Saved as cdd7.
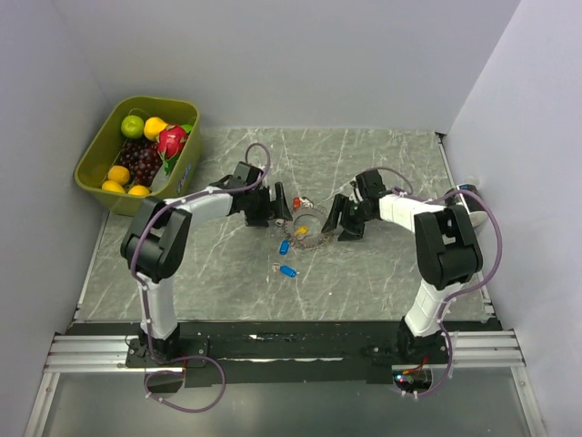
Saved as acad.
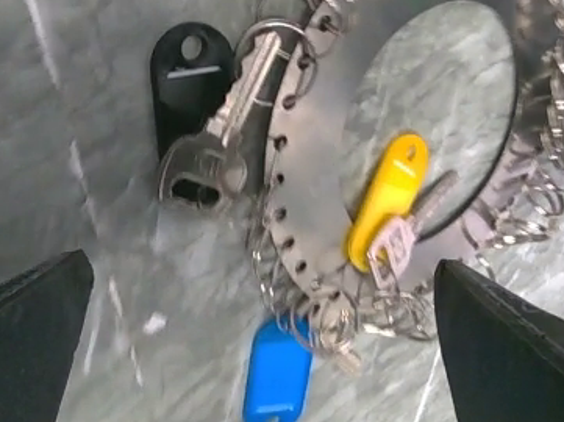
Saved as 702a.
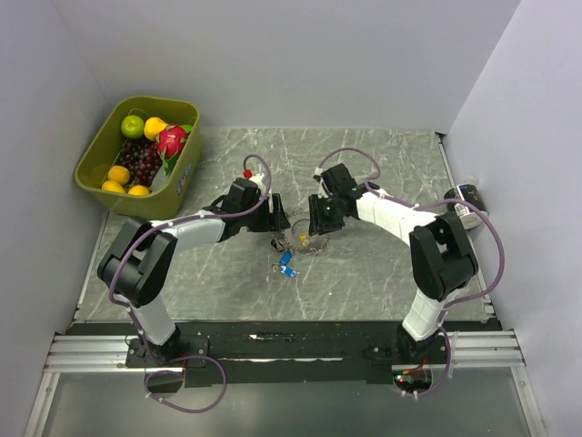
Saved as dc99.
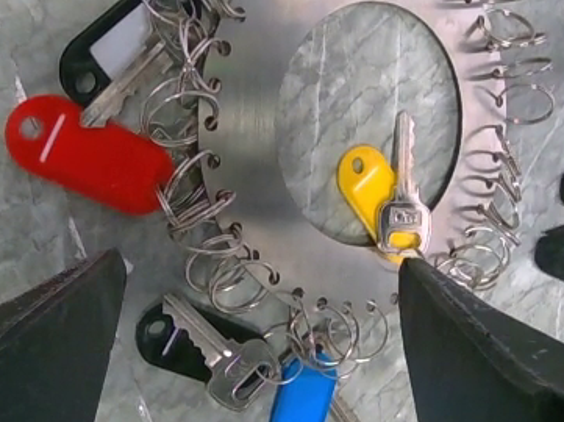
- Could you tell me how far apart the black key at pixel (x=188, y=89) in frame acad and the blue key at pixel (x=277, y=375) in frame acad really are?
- The black key at pixel (x=188, y=89) in frame acad and the blue key at pixel (x=277, y=375) in frame acad are 0.108 m apart.
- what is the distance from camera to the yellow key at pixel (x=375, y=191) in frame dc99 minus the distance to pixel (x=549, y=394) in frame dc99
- From the viewpoint, the yellow key at pixel (x=375, y=191) in frame dc99 is farther than pixel (x=549, y=394) in frame dc99 by approximately 0.153 m.
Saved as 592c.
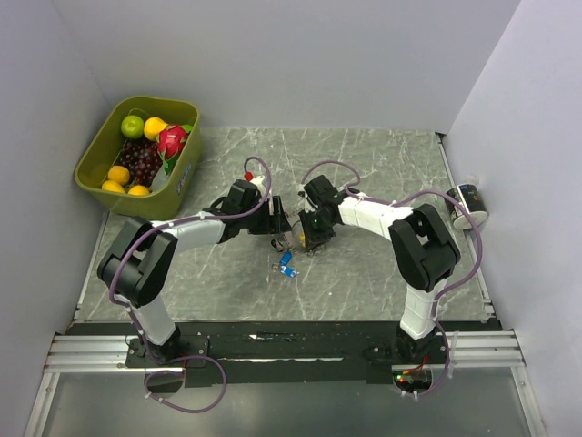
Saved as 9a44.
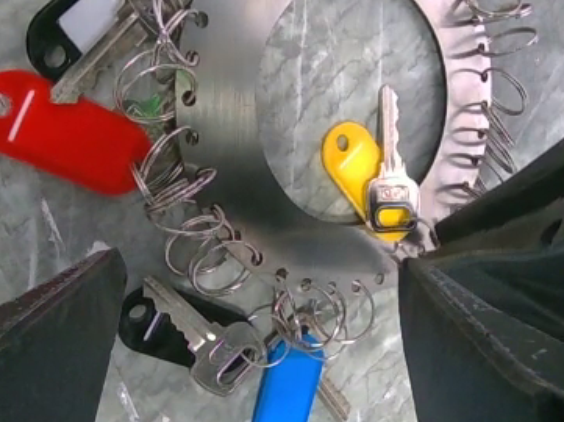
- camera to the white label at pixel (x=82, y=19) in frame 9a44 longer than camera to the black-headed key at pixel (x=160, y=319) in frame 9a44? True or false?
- False.
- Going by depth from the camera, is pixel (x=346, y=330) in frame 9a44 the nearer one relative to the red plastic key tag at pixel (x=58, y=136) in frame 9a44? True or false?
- False.
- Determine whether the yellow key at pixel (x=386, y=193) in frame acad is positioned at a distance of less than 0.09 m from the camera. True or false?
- False.
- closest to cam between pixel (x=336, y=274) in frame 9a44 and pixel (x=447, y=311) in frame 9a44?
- Of pixel (x=336, y=274) in frame 9a44 and pixel (x=447, y=311) in frame 9a44, the shallower in depth is pixel (x=447, y=311) in frame 9a44.
